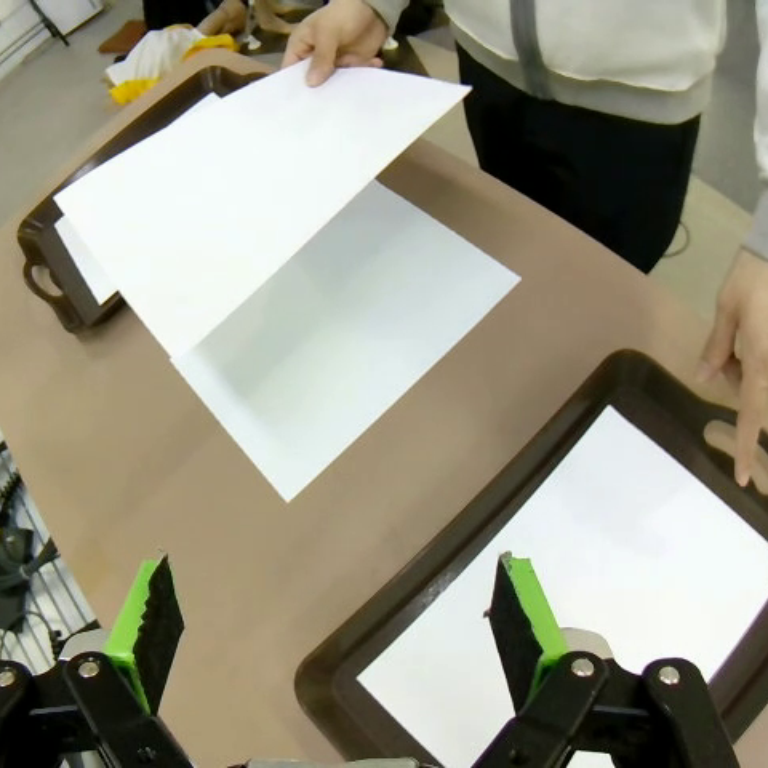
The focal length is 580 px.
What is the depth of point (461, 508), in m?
0.451
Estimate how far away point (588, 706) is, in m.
0.080
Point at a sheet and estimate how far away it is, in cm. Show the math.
Pixel: (384, 288)
Edges: (229, 431), (450, 232)
Span in the image = √((450 − 229)² + (431 − 232)²) = 297 px
Actual span ≈ 29.1 cm
Depth = focal length × actual span / span in the image = 580 × 29.1 / 297 = 56.8 cm
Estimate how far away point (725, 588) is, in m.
0.358
